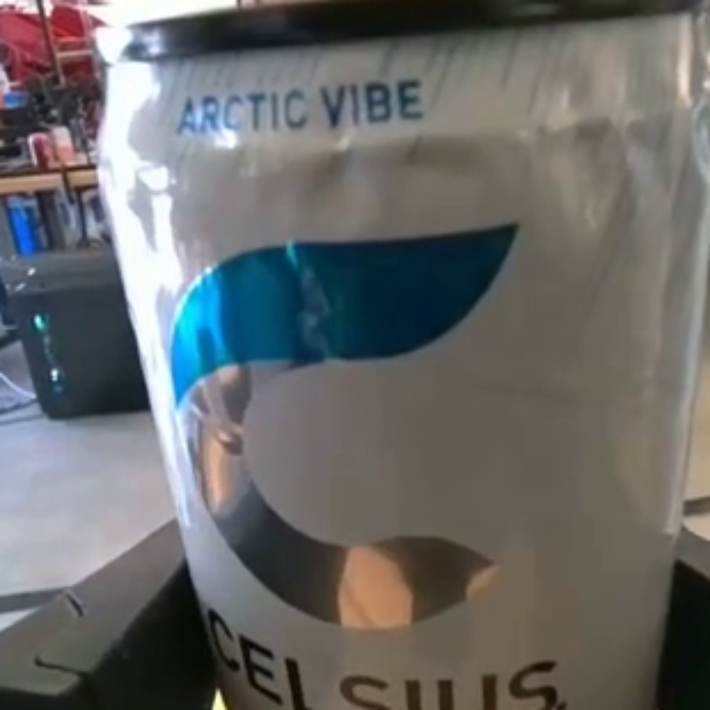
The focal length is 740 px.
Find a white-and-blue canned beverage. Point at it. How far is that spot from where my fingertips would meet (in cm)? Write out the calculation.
Where the fingertips would meet: at (446, 537), depth ≈ 10.9 cm
White-and-blue canned beverage: at (413, 175), depth ≈ 5.1 cm
Ahead = object depth - fingertip depth = 5.1 - 10.9 = -5.8 cm
Right of the fingertips ≈ -0.8 cm
Down from the fingertips ≈ -3.5 cm
Distance = √(ahead² + right² + down²) = √((-5.8)² + (-0.8)² + (-3.5)²) = 6.8 cm
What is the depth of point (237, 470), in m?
0.065
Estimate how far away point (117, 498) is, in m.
2.210
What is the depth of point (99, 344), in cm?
263.5
